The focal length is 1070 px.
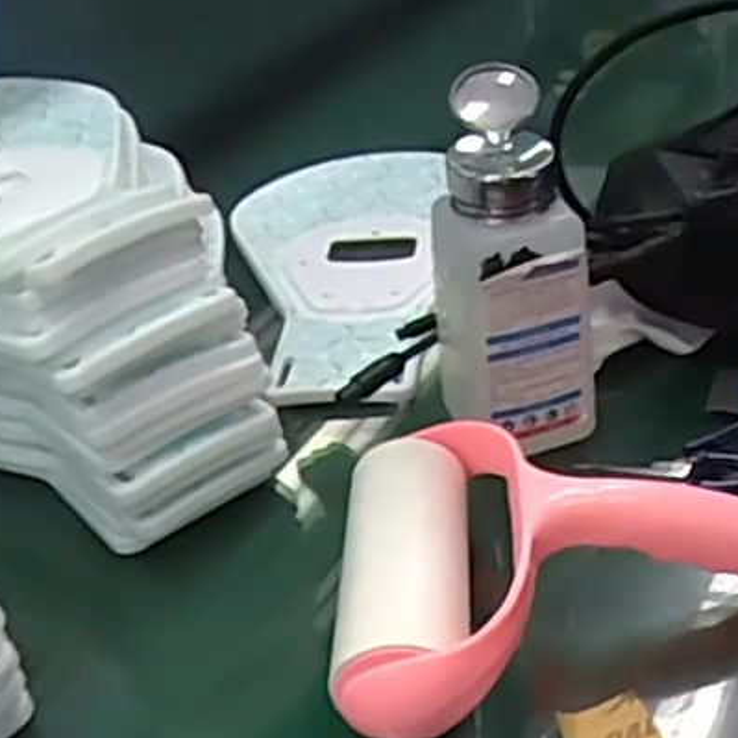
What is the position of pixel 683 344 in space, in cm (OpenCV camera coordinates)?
(14.5, -1.1, 48.2)

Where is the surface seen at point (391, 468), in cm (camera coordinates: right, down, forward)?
(0.9, 3.7, 39.7)

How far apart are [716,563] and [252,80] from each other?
1903mm

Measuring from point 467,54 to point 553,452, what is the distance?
1.358 metres

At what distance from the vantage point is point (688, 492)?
0.350 metres

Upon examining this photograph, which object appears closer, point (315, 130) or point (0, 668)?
point (0, 668)

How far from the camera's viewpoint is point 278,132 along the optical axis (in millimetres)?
2207

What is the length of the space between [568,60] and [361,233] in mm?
888

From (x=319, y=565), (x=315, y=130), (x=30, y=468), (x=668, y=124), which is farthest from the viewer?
(x=315, y=130)

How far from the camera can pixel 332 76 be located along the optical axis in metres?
1.987

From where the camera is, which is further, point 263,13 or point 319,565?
point 263,13

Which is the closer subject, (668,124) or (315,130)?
(668,124)

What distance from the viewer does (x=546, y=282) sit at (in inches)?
15.57

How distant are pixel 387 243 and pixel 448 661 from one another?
32.6 centimetres

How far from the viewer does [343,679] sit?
0.324 meters

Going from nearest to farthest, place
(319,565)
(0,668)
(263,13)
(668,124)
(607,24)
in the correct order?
(0,668)
(319,565)
(607,24)
(668,124)
(263,13)

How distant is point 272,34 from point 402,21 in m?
0.343

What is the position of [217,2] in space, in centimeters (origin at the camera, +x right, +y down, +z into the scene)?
(-26.9, -65.9, 198.6)

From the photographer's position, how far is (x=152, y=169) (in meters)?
0.557

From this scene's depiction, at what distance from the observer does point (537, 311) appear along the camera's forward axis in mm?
404

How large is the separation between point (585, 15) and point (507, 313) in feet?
3.240

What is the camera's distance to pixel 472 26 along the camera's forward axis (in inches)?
63.51

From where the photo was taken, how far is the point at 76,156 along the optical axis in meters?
0.497
